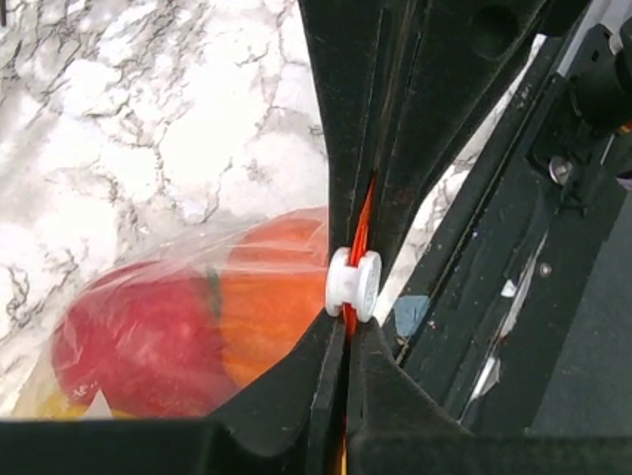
Question: What distance is the spot at <145, 206> from the camera at, in inches?
Answer: Roughly 15.3 inches.

Question: What is the depth value of the red-orange zipper at <363, 219>, in inches?
Answer: Roughly 5.1 inches.

Question: Can you tell me which is farther away, the spot at <560, 247> or the spot at <151, 105>?
Answer: The spot at <560, 247>.

Question: So how far away from us is the spot at <412, 80> in this picture, in inches?
Answer: Roughly 4.1 inches.

Question: Find the depth of the spot at <6, 210>. Measure in inches.
Answer: Roughly 14.2 inches.

Question: Is distance camera to the spot at <509, 382> smaller than 10 inches?
Answer: No.

Question: I want to know how far the spot at <378, 200> is from the camera. Measure in inches.
Answer: Roughly 4.9 inches.

